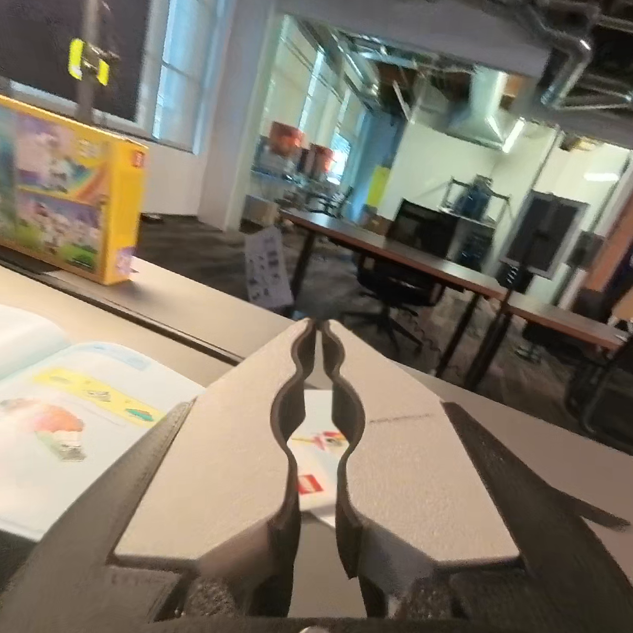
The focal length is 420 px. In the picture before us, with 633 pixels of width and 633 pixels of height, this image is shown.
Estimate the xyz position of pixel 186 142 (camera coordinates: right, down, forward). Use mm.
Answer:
(-1471, -1897, 5087)

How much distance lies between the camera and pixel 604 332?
6.859ft

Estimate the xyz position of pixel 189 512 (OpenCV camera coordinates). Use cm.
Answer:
(-2.1, 3.4, 6.8)

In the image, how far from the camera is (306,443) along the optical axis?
277 mm

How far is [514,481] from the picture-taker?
0.241 feet

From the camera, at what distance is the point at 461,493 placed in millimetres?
71

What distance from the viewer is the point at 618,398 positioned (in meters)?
1.636

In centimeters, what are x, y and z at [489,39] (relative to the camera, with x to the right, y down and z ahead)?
(166.6, -258.5, 437.4)

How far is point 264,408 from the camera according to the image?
3.65 inches

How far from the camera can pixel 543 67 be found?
14.054 feet

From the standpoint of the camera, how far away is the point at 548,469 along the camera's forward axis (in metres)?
0.354

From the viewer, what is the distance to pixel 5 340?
273 millimetres
